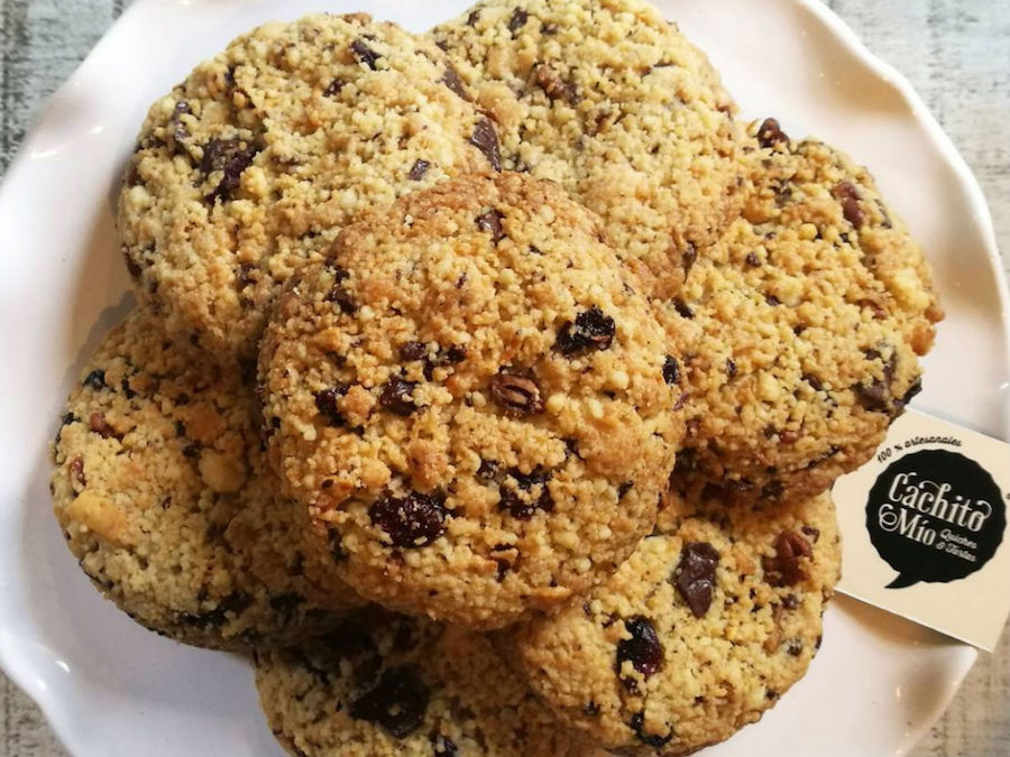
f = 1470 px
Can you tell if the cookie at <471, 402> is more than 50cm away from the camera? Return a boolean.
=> false
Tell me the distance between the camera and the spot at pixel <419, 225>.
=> approx. 31.8cm
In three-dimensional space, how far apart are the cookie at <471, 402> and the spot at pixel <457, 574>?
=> approx. 3.7cm
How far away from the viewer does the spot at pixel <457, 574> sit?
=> approx. 30.9cm
